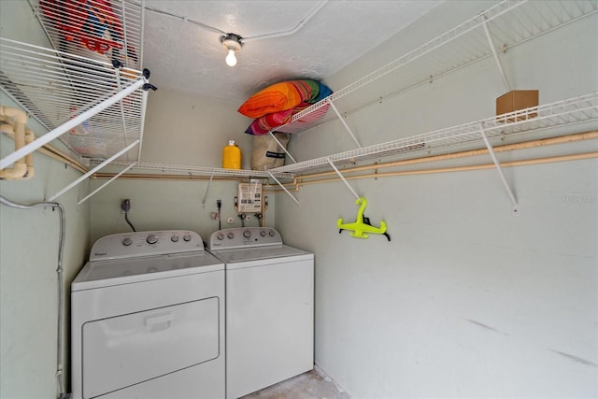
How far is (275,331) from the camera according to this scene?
2.05m

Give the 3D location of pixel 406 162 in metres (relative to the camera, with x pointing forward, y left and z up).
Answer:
(1.54, -0.65, 0.22)

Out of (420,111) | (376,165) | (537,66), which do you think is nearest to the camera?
(537,66)

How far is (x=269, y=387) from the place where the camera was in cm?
207

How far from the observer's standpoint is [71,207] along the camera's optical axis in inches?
57.8

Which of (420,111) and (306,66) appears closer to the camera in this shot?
(420,111)

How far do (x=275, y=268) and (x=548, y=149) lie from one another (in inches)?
68.3

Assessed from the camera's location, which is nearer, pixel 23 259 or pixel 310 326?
pixel 23 259

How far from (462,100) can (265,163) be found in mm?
1740

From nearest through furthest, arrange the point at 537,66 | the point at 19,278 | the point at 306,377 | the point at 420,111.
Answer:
the point at 19,278, the point at 537,66, the point at 420,111, the point at 306,377

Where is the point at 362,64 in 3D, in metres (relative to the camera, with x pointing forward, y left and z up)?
(1.87, -0.46, 0.99)

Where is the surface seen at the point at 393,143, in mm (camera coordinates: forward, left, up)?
(1313, -485, 287)

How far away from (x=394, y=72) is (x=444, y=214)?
92cm

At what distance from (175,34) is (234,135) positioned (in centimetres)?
117

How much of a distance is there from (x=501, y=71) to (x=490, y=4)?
373 mm

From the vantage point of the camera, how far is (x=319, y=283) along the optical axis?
7.47 feet

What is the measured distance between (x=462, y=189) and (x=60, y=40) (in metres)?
1.89

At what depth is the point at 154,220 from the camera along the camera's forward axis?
2.36m

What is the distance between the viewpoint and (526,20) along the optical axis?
105 cm

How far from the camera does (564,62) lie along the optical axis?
0.97m

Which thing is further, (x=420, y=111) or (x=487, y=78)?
(x=420, y=111)

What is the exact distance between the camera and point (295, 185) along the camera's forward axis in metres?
2.55

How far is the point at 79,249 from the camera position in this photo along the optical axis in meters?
1.69
